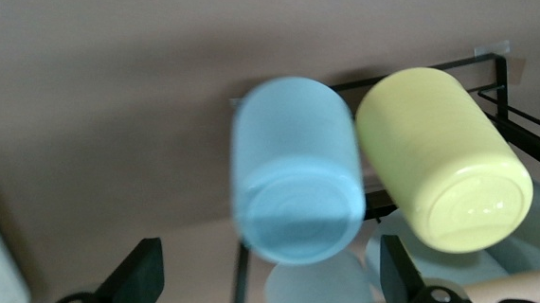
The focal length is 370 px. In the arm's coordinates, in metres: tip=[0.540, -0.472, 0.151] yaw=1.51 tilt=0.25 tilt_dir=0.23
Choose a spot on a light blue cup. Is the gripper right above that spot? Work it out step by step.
Light blue cup: pixel (294, 175)
Going straight down, the gripper lands at: (273, 223)
Offset right in the picture: about 0.010 m
Offset up in the picture: about 0.026 m
Picture right, in the arm's axes = (cos(yaw), sin(yaw)) = (cos(1.51), sin(1.51)) = (0.061, 0.998)
Picture up, in the arm's axes = (-sin(yaw), cos(yaw)) = (-0.998, 0.061)
Move = offset right * picture right + offset up * picture up = 0.010 * (0.061, 0.998) + 0.026 * (-0.998, 0.061) = (-0.025, 0.012) m
New position = tip + move = (0.540, -0.472) + (-0.025, 0.012) = (0.515, -0.460) m
Length of the move = sqrt((-0.025)^2 + 0.012^2) = 0.028 m
Lined up (within 0.02 m)? 0.028 >= 0.02, so no
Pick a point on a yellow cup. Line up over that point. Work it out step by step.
Yellow cup: pixel (441, 157)
Going straight down, the gripper lands at: (273, 223)
Offset right in the picture: about 0.076 m
Offset up in the picture: about 0.036 m
Picture right, in the arm's axes = (cos(yaw), sin(yaw)) = (cos(1.51), sin(1.51)) = (0.061, 0.998)
Picture up, in the arm's axes = (-sin(yaw), cos(yaw)) = (-0.998, 0.061)
Move = offset right * picture right + offset up * picture up = 0.076 * (0.061, 0.998) + 0.036 * (-0.998, 0.061) = (-0.031, 0.078) m
New position = tip + move = (0.540, -0.472) + (-0.031, 0.078) = (0.509, -0.394) m
Length of the move = sqrt((-0.031)^2 + 0.078^2) = 0.084 m
Lined up before moving (within 0.02 m)? 0.084 >= 0.02, so no
